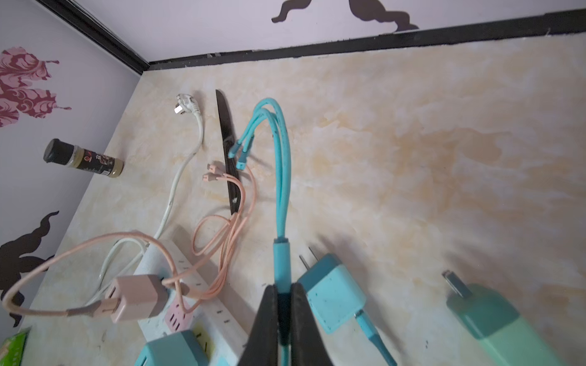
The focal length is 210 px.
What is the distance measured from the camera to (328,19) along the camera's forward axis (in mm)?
281

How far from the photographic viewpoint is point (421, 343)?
0.163 meters

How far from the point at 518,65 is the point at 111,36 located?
2.410ft

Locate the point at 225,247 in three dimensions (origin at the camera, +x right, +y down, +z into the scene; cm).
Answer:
(-8.5, 7.5, 26.0)

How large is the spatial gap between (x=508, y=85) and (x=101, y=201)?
0.644m

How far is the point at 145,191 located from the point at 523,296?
0.480 m

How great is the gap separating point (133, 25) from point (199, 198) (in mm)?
412

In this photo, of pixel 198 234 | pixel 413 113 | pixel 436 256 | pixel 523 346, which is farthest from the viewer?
pixel 198 234

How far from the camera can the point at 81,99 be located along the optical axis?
1.585 ft

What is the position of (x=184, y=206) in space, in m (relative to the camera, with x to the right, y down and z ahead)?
(-0.167, 0.033, 0.315)

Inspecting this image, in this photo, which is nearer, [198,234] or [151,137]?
[198,234]

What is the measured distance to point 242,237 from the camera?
10.10 inches

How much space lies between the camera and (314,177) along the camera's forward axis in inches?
9.37

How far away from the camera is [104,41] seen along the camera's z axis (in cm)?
47.4

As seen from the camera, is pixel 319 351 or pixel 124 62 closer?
pixel 319 351

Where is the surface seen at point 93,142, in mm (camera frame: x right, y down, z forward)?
(-515, -97, 518)

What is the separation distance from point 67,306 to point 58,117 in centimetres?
38.5

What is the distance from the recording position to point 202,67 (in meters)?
0.399

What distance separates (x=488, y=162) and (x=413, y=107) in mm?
77

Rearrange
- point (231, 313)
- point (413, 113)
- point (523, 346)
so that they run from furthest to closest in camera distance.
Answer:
point (231, 313) → point (413, 113) → point (523, 346)

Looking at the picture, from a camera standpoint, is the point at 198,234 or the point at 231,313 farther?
the point at 198,234

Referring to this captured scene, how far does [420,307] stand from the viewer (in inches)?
6.65

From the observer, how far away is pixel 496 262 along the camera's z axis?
15.9 cm
